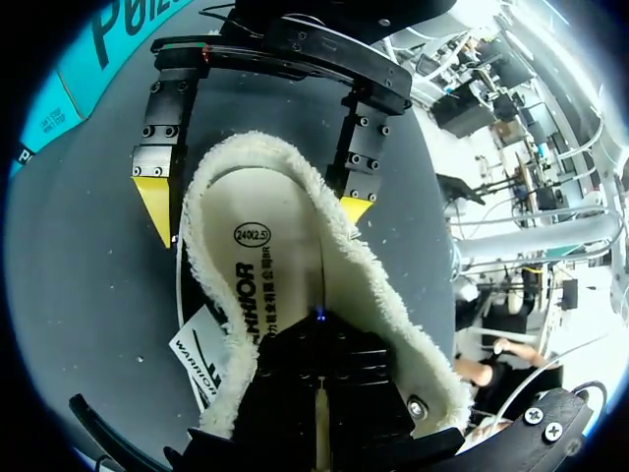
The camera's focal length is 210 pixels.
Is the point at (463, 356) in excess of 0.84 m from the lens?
yes

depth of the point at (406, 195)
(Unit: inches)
Roughly 7.1 in from the viewpoint.

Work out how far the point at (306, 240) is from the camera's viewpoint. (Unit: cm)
Approximately 9.6 cm.

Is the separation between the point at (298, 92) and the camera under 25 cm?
yes

